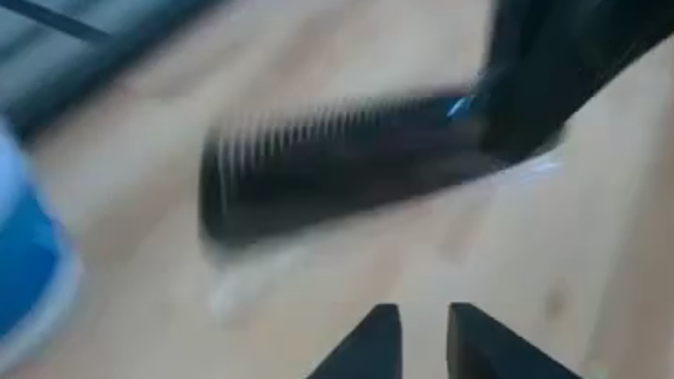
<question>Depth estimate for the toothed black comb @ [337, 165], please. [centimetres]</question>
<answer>15.8 cm</answer>
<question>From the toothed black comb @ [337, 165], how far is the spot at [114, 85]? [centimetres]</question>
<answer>28.8 cm</answer>
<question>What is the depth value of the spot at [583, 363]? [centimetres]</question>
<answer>25.3 cm</answer>
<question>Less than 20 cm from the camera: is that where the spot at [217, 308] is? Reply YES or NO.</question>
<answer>NO</answer>
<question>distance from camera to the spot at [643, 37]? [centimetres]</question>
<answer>16.3 cm</answer>
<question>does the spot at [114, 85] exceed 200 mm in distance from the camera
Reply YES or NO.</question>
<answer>YES</answer>
